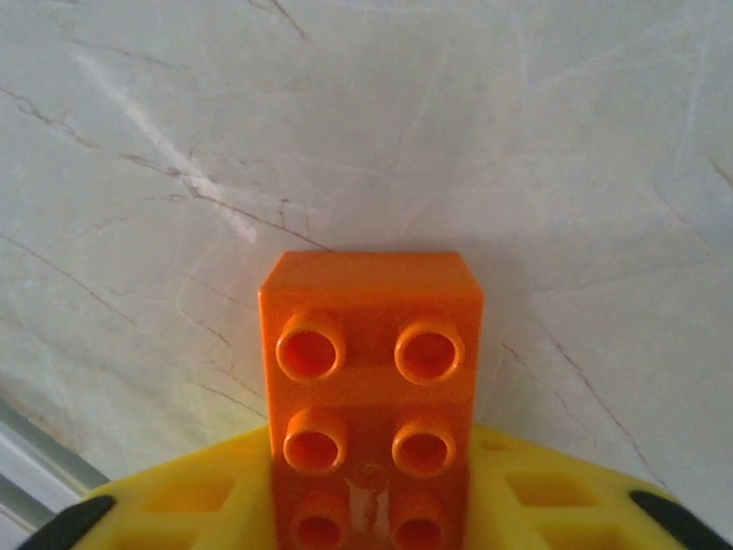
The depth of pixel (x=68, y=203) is 0.079 meters.
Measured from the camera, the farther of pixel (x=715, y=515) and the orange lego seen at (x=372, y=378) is pixel (x=715, y=515).
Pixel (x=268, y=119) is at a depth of 0.073 meters.
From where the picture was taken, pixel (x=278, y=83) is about 0.071 meters away.
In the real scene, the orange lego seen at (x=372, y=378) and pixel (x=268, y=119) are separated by 0.044 meters, point to point.
